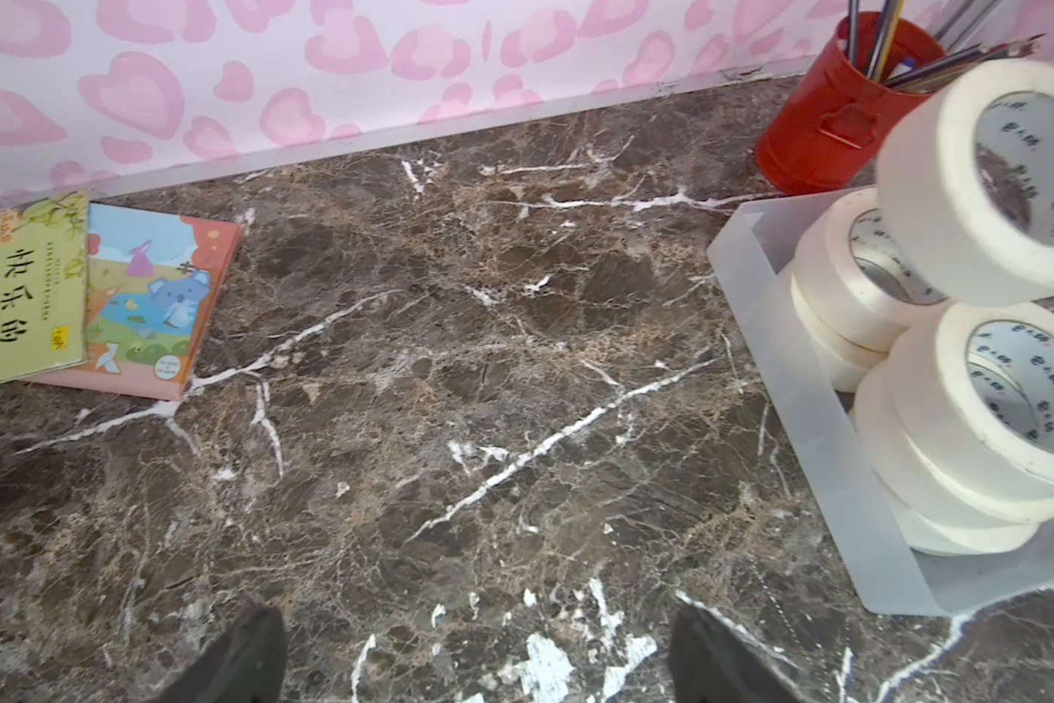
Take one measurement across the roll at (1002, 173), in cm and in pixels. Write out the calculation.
Real size ~ 11.1 cm
Endpoints: (962, 75), (1052, 294)
Size in pixels = sqrt((1052 - 962)**2 + (294 - 75)**2) = 237 px
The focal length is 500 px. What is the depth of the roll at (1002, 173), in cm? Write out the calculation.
Distance from the camera = focal length * real size / size in pixels = 500 * 11.1 / 237 = 23.4 cm
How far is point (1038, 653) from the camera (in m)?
0.343
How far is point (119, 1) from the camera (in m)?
0.356
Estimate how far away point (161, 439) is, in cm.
35.5
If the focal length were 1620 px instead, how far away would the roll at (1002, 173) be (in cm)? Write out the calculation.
Distance from the camera = focal length * real size / size in pixels = 1620 * 11.1 / 237 = 75.9 cm
